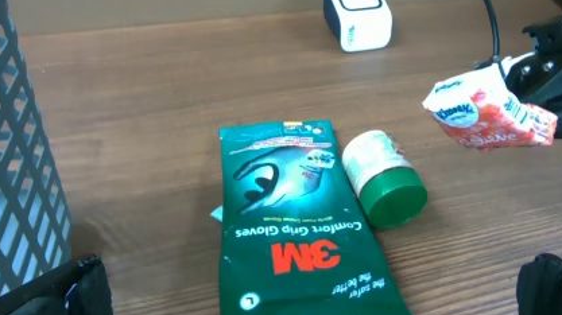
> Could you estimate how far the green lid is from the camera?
about 42.1 cm
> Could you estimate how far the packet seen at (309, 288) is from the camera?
about 34.0 cm
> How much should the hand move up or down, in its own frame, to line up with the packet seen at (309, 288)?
down by 19.3 cm
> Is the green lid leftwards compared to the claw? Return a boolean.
false
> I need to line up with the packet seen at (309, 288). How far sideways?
left by 0.9 cm
